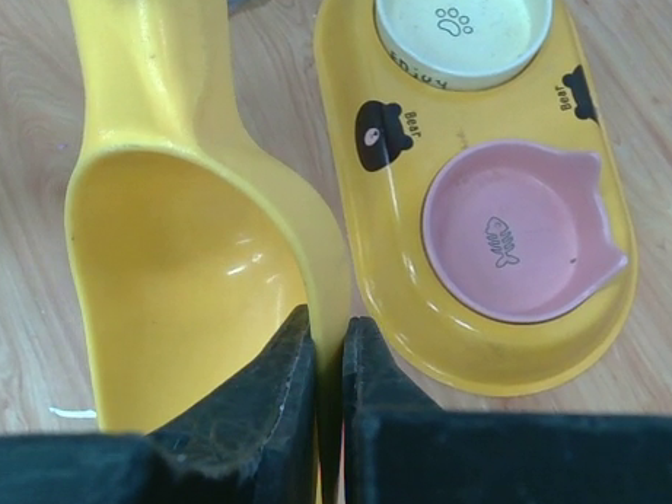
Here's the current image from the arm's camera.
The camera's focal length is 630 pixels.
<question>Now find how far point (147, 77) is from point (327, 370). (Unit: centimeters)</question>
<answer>roughly 6.0 centimeters</answer>
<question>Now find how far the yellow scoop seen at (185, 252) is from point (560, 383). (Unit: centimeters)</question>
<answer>roughly 35.3 centimeters</answer>
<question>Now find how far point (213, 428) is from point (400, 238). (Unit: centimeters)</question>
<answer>roughly 33.9 centimeters</answer>
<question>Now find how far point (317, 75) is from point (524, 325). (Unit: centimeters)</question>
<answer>roughly 24.5 centimeters</answer>
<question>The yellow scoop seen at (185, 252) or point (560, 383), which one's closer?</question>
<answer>the yellow scoop seen at (185, 252)</answer>
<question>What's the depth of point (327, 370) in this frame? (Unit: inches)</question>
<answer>roughly 4.5 inches</answer>
